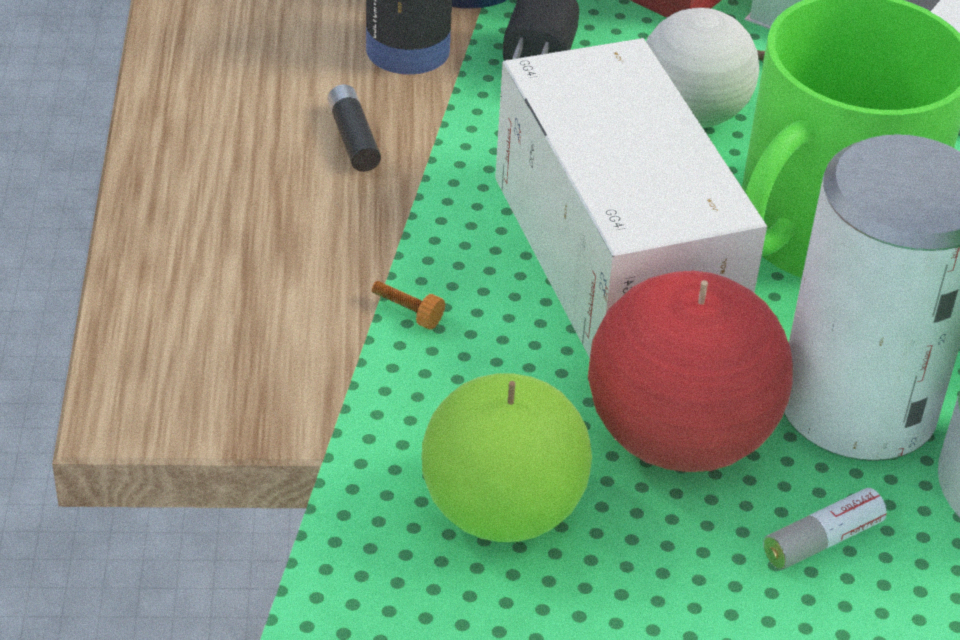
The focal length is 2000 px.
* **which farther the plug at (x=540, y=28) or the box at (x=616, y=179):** The plug.
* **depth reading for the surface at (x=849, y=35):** 35 inches.
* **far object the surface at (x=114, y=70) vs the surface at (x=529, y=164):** The surface at (x=114, y=70).
